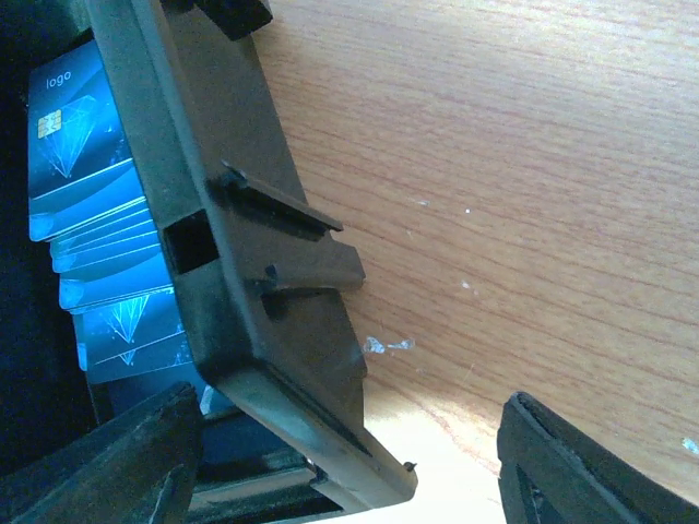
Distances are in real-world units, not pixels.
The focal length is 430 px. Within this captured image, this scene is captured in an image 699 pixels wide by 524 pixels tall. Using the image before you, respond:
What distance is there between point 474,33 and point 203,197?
0.10 m

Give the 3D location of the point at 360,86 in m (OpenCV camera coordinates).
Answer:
(0.004, -0.054, 0.132)

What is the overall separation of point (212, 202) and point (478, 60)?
0.309 feet

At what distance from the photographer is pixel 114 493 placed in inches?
2.41

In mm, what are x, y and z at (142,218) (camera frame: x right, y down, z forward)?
(-56, -11, 115)

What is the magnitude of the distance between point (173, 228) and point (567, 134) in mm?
103

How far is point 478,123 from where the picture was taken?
12.1 centimetres

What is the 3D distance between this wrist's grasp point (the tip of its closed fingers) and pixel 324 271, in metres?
0.03

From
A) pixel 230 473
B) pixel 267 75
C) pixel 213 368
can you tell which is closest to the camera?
pixel 213 368

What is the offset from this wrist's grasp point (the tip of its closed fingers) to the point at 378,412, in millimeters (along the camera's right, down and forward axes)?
(7, 12, 30)

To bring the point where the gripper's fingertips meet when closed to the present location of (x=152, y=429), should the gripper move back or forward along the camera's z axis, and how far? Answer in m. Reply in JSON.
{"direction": "back", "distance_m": 0.024}

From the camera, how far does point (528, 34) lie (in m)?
0.12

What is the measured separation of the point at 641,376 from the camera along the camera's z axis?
107 mm

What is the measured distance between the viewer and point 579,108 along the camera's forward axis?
0.11 m

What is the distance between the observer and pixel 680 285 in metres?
0.10

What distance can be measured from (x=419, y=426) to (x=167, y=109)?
10.2 cm

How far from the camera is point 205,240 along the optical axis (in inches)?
2.66

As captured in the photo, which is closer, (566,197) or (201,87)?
(201,87)

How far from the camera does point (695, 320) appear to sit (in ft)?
0.34

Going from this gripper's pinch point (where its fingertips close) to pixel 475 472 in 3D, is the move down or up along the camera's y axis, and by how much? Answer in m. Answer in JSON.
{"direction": "down", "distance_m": 0.026}

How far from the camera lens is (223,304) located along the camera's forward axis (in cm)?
6.4

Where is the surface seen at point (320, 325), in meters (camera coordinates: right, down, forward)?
(-0.007, 0.015, 0.098)

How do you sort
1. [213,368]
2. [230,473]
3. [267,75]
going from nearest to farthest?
1. [213,368]
2. [230,473]
3. [267,75]

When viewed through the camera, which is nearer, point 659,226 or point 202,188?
point 202,188

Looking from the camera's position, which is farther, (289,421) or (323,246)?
(323,246)

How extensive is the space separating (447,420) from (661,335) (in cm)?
5.9

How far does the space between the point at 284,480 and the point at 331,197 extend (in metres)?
0.08
